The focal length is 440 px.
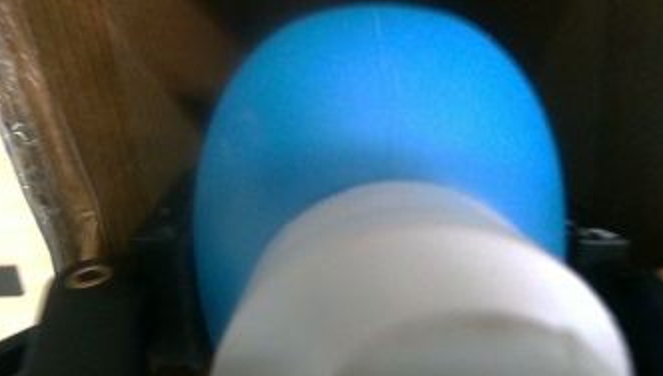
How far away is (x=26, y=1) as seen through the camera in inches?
2.28

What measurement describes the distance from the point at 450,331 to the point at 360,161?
0.117 feet

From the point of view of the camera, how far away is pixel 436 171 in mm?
80

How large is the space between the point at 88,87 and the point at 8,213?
0.798 ft

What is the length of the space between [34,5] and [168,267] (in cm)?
4.9

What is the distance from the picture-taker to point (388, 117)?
0.080 metres

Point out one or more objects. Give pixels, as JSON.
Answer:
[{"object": "white cap", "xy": [406, 281]}]

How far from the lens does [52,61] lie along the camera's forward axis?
0.203ft

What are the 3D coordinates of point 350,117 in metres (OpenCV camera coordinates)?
(0.003, -0.013, 0.080)

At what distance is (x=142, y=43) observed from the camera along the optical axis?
0.299 ft

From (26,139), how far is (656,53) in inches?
3.99

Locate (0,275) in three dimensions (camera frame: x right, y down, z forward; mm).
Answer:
(-214, 56, 272)

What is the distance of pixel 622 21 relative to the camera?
3.20 inches

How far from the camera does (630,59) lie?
0.268ft

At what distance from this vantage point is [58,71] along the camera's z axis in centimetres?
6.4
